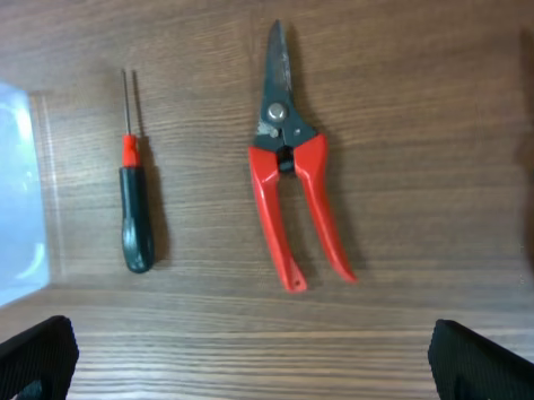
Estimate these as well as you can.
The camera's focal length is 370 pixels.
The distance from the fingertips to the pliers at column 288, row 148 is 6.3 in.
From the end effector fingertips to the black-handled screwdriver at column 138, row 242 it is 7.1 in.
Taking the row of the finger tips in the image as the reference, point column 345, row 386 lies below it.
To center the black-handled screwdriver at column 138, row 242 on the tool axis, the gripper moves 3.2 in left and 2.4 in down.
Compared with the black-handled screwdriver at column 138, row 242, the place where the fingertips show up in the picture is lower.
